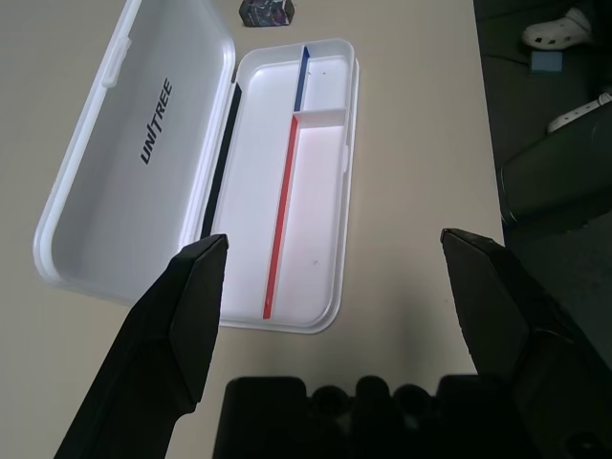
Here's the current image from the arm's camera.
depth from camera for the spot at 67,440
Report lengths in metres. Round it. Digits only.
0.06
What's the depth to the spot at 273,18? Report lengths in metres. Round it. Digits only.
0.30
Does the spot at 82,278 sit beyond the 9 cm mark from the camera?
Yep.
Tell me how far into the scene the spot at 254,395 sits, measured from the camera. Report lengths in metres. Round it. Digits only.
0.07
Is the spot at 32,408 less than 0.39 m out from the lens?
Yep.
